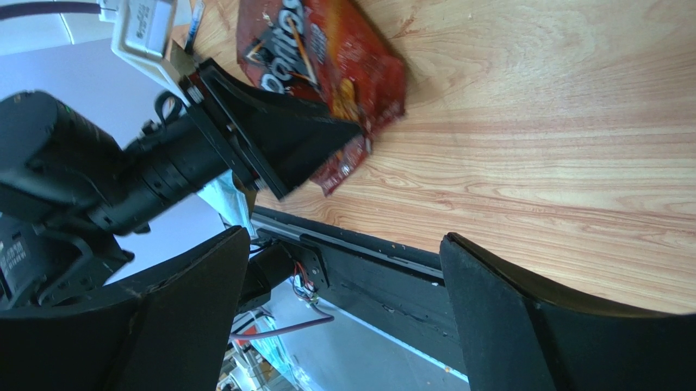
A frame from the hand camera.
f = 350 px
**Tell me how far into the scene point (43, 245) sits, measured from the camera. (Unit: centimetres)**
~24.4 cm

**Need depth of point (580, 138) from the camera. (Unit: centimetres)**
~20.4 cm

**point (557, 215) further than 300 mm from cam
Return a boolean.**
false

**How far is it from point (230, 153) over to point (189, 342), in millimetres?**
~177 mm

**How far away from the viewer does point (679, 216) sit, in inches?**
~7.3 in

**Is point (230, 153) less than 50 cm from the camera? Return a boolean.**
true

